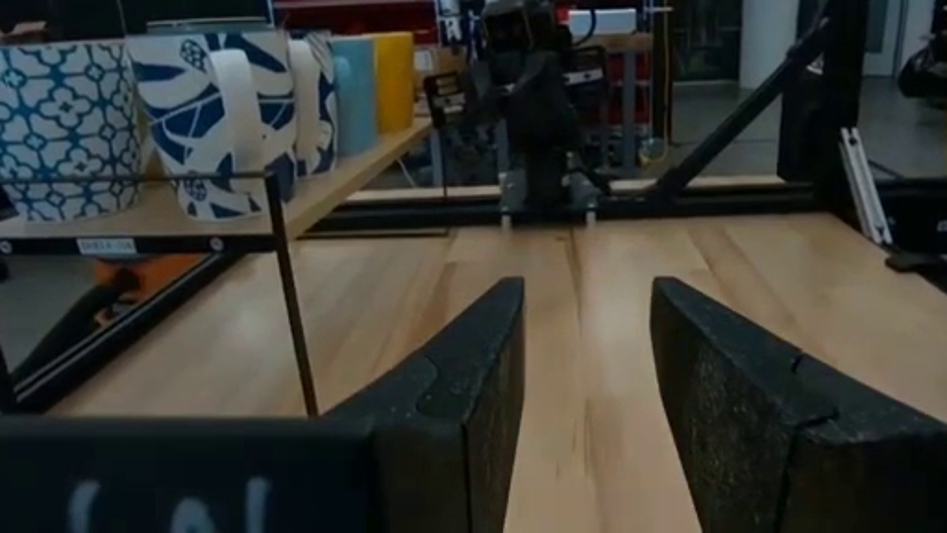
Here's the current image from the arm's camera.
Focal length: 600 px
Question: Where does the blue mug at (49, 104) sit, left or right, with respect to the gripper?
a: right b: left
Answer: b

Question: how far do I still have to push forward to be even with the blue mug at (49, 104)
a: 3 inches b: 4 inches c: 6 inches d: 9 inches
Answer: d

